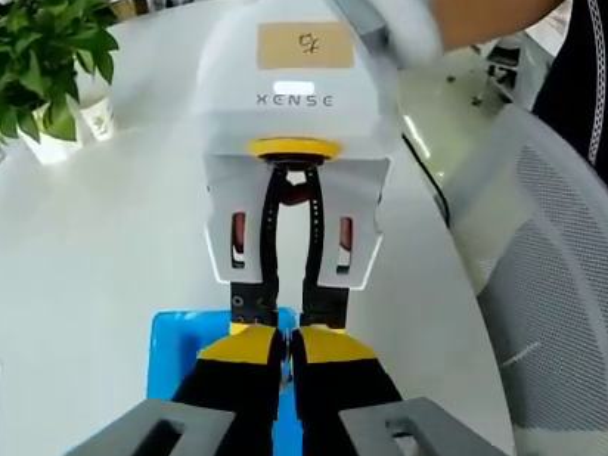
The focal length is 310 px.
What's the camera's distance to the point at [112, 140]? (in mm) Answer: That's 476 mm.
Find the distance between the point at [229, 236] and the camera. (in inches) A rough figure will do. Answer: About 6 in from the camera.
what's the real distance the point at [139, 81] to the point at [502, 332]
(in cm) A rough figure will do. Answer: I'd say 85 cm.
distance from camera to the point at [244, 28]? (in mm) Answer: Roughly 70 mm from the viewpoint.
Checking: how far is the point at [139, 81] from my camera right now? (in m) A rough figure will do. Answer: Roughly 0.62 m from the viewpoint.
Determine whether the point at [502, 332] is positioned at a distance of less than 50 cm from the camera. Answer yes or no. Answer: Yes
